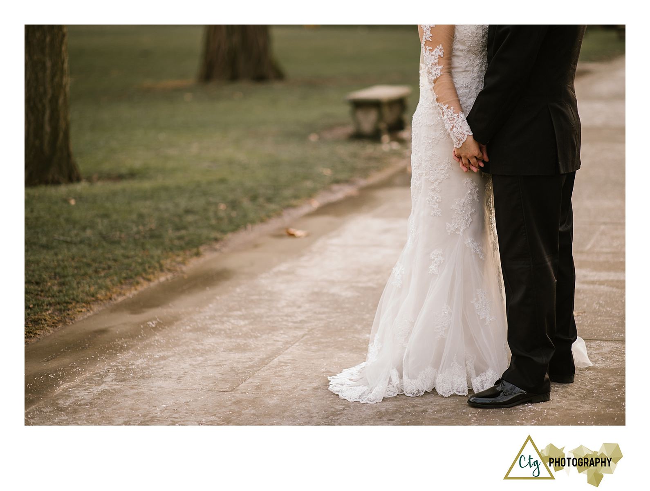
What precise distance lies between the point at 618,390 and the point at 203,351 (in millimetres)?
2118

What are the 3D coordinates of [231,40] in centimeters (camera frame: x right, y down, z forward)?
(-248, -542, 1975)

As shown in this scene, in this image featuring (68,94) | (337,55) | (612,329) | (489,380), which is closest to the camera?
(489,380)

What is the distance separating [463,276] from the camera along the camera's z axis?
3.42 m

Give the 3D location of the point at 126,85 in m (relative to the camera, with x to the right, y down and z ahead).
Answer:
(-4.95, -3.98, 18.62)

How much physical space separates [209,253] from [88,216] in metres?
1.60

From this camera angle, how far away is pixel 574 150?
127 inches

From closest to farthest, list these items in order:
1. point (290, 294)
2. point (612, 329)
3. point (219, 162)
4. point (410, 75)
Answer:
point (612, 329)
point (290, 294)
point (219, 162)
point (410, 75)

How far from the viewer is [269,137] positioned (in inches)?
461

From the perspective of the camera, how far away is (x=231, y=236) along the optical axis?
21.3 ft

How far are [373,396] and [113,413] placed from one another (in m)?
1.17

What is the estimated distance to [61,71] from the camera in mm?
8250

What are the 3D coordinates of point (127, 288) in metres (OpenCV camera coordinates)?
(-1.36, 0.30, 5.14)

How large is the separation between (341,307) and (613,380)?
177cm

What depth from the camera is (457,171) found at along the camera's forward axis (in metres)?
3.40

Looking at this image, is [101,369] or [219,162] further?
[219,162]

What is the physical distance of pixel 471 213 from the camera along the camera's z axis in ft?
11.2

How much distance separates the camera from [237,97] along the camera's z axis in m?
16.9

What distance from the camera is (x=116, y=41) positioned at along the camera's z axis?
28.7 meters

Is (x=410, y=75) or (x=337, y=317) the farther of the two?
(x=410, y=75)

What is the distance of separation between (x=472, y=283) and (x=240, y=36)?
17.6m

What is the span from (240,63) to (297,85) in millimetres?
2147

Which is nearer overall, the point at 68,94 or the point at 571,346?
the point at 571,346
